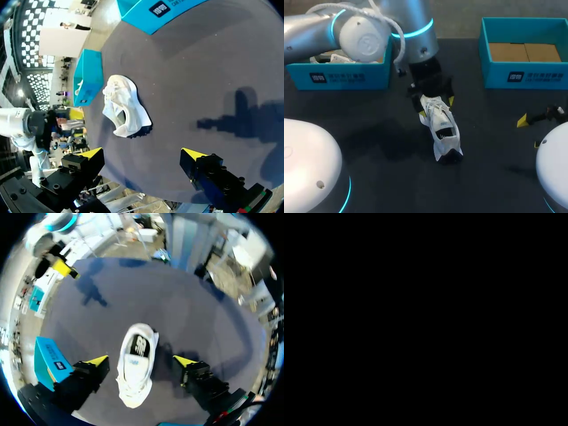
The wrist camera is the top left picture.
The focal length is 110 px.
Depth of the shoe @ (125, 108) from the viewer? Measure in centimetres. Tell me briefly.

From where the picture was taken, the shoe @ (125, 108) is about 33.6cm away.

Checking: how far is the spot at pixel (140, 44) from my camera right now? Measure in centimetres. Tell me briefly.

Measured from the camera, the spot at pixel (140, 44) is 39.2cm away.

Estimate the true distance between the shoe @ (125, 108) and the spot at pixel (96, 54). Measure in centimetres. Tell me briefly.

The Euclidean distance from the shoe @ (125, 108) to the spot at pixel (96, 54) measures 56.7cm.

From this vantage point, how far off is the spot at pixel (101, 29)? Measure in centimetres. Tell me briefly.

In this image, the depth of the spot at pixel (101, 29) is roughly 291.6cm.

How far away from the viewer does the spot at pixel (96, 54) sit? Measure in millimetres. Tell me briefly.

The z-distance from the camera to the spot at pixel (96, 54) is 655mm.

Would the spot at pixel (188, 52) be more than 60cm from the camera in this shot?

no

